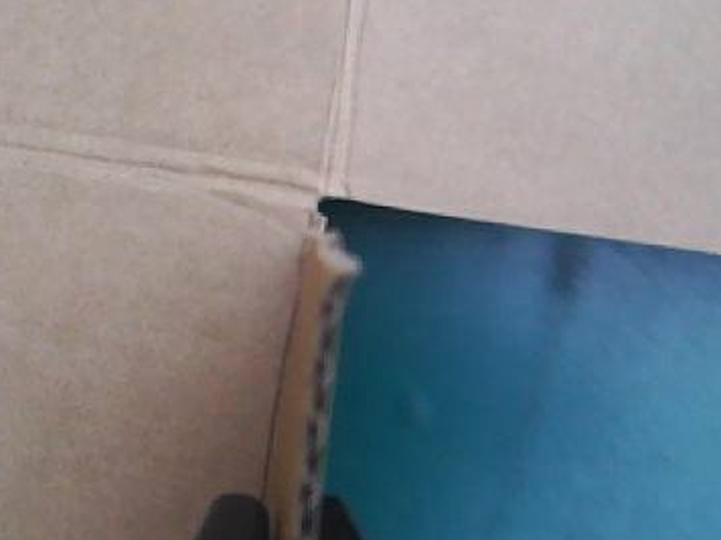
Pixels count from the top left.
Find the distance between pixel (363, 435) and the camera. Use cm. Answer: 18.6 cm
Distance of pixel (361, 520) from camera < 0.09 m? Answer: no
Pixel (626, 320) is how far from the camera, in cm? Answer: 18.4 cm
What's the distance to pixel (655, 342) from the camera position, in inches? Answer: 7.3 in
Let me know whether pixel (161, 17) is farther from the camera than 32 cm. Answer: no
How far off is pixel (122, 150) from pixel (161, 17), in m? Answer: 0.025 m
